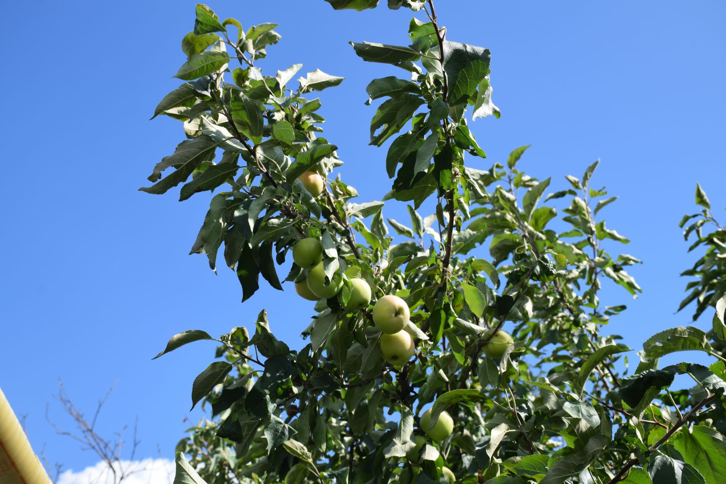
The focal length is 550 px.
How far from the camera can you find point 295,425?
2.65 m

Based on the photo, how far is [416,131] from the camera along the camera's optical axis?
2.25 meters

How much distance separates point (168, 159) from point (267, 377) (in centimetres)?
96

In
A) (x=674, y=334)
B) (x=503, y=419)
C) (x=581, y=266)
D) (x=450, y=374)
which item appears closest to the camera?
(x=674, y=334)

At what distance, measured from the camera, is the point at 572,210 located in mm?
4594

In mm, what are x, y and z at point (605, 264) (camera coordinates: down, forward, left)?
(167, 4176, -1838)

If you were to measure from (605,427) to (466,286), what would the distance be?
870 mm

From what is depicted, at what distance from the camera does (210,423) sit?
17.8 feet

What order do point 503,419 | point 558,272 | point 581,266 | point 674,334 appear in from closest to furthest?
point 674,334 → point 503,419 → point 558,272 → point 581,266

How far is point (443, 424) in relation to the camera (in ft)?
8.59

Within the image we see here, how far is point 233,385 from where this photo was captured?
2438 millimetres

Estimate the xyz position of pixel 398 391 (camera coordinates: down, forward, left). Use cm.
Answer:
(78, 286, -18)

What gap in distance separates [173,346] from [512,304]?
5.24 ft

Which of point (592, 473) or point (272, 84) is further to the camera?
point (272, 84)

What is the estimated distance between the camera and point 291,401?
2459mm

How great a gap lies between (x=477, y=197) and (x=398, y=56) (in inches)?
34.0

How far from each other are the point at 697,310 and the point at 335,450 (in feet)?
10.1

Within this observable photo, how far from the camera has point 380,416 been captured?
10.7 ft

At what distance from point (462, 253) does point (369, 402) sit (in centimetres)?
99

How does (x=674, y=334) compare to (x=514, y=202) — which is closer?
(x=674, y=334)

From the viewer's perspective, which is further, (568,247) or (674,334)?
(568,247)

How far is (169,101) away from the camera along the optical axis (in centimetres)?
224

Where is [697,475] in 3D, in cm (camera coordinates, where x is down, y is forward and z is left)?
(71, 167, -101)
